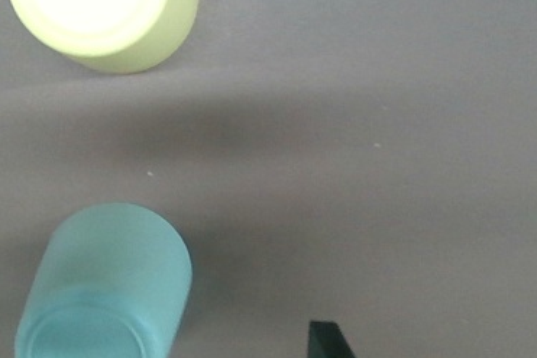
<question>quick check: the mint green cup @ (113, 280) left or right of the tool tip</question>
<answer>Left</answer>
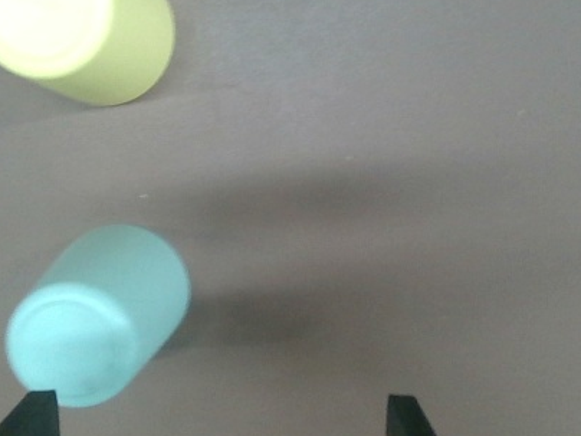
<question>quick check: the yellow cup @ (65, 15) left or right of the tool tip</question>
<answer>Left</answer>
